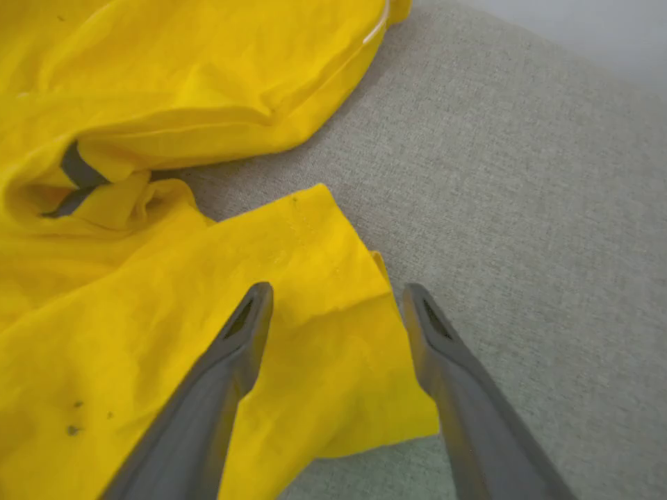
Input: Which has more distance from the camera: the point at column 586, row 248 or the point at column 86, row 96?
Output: the point at column 586, row 248
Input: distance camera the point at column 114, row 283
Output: 0.109 meters
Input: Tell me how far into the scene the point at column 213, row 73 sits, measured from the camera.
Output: 0.140 meters
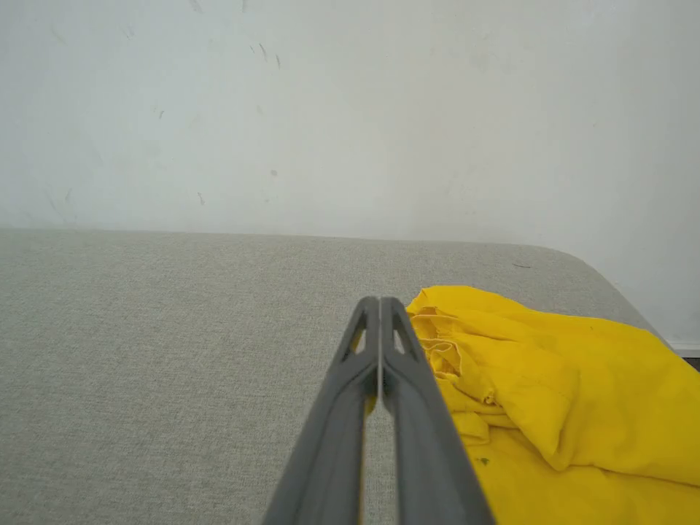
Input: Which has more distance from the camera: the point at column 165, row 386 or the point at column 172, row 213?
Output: the point at column 172, row 213
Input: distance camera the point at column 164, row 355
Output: 0.271 meters
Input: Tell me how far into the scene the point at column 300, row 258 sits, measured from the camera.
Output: 0.399 meters
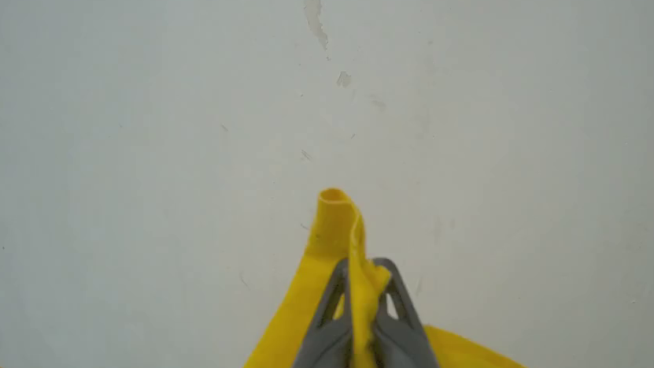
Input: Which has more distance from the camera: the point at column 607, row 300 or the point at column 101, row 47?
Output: the point at column 101, row 47
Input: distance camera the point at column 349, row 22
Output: 0.454 meters
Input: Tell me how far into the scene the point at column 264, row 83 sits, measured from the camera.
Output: 0.515 meters
